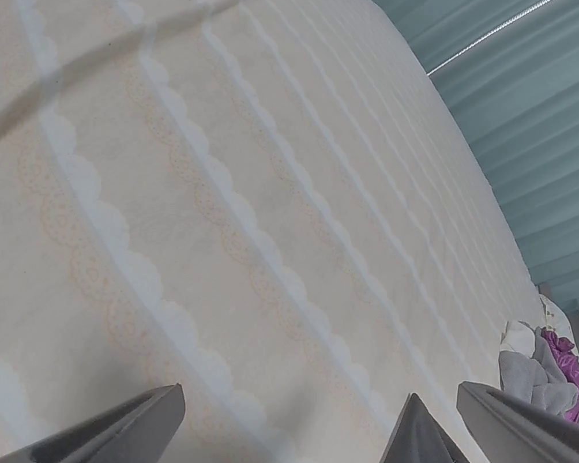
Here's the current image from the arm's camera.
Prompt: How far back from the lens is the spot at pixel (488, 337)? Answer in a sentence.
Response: The camera is separated from the spot at pixel (488, 337) by 16.1 inches.

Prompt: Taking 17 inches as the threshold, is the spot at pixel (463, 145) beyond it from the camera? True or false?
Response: True

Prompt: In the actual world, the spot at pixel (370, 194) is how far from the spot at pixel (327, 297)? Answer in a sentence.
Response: The spot at pixel (370, 194) and the spot at pixel (327, 297) sit about 5.7 inches from each other.

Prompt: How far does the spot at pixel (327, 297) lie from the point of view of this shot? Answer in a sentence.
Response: The z-distance from the camera to the spot at pixel (327, 297) is 8.3 inches.

